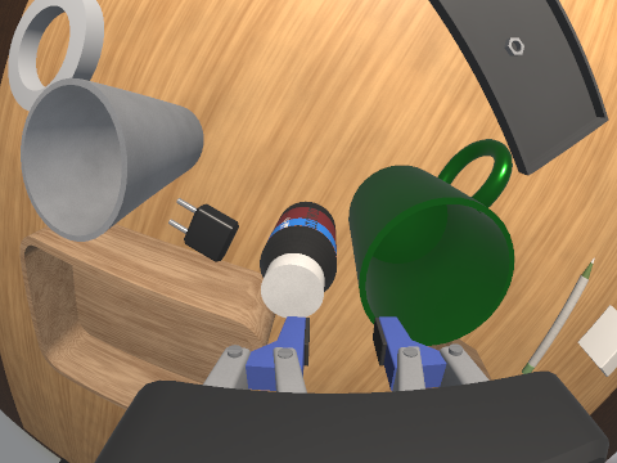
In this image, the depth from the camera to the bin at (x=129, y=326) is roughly 28cm.
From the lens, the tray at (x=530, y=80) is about 18cm away.
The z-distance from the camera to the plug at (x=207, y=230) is 22cm.
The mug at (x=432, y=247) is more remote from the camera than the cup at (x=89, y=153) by 6cm.
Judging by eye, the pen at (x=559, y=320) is 24cm from the camera.
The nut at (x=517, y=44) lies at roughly 17cm from the camera.
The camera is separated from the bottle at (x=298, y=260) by 15cm.
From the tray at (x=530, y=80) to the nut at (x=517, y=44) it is 3cm.
